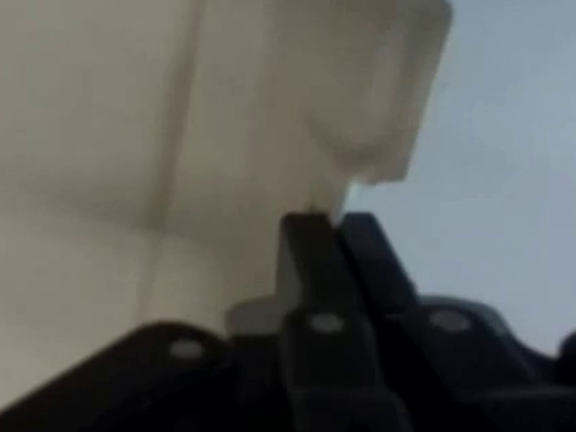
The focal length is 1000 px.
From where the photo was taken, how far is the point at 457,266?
285 millimetres

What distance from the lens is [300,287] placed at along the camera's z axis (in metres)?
0.144

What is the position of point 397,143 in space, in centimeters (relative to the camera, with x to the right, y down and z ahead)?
(1.8, -1.3, 17.5)

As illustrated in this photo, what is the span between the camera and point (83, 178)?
0.234m

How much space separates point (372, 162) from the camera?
174 mm

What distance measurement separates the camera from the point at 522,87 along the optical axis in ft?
0.942

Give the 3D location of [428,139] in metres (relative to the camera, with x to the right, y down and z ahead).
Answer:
(0.037, -0.021, 0.279)

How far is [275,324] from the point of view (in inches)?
5.92

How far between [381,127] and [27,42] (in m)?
0.098

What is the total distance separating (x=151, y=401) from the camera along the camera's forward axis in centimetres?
11.0

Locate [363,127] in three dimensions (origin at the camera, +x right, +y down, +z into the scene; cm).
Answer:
(1.3, -1.6, 17.6)

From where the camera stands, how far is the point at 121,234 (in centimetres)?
23.5

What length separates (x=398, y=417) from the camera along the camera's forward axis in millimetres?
104
